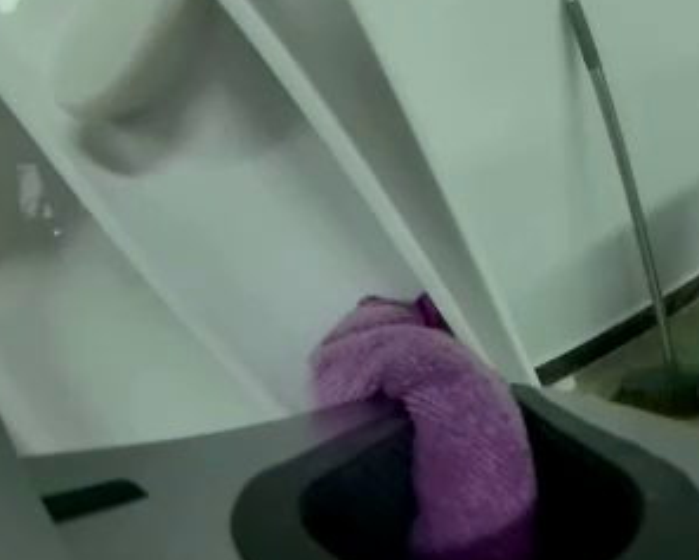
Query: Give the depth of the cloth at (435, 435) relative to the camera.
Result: 9.1 centimeters
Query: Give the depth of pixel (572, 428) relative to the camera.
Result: 7.3 centimeters
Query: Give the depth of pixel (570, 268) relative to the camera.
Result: 54.9 centimeters
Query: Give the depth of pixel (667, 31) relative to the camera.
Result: 30.5 centimeters
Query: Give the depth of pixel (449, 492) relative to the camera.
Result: 9.1 centimeters
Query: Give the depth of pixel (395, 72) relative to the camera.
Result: 38.3 centimeters
